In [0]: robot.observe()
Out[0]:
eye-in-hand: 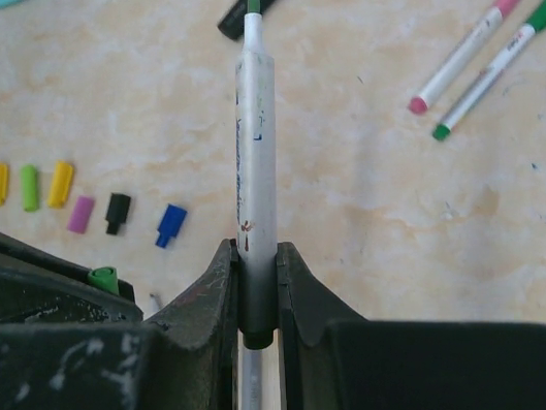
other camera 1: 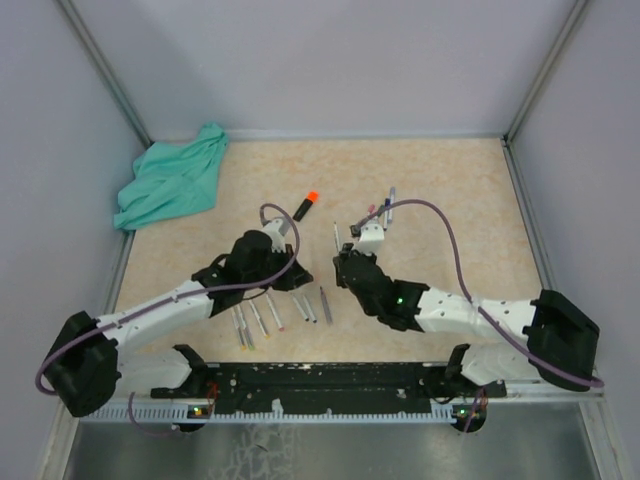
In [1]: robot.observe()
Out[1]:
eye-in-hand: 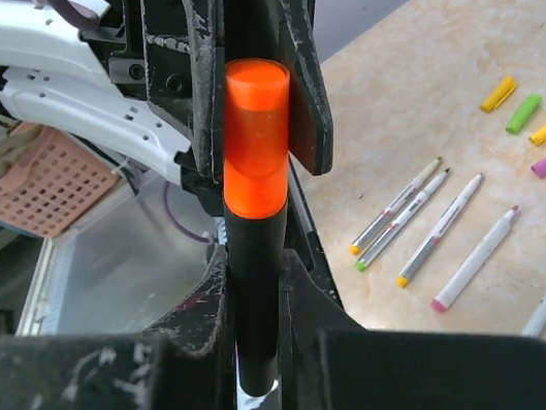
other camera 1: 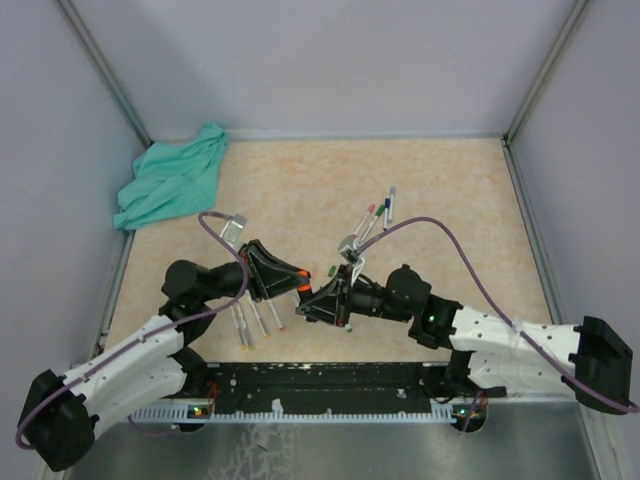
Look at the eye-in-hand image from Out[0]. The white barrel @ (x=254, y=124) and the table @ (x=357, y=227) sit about seventeen centimetres from each other.
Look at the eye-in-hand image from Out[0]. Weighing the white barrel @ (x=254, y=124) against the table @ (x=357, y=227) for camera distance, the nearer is the white barrel.
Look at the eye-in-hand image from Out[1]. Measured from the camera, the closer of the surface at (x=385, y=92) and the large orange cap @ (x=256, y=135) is the large orange cap @ (x=256, y=135).
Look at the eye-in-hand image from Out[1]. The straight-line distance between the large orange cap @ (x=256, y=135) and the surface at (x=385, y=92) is forty-seven centimetres.
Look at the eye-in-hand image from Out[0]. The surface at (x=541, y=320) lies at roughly twenty-three centimetres from the camera.
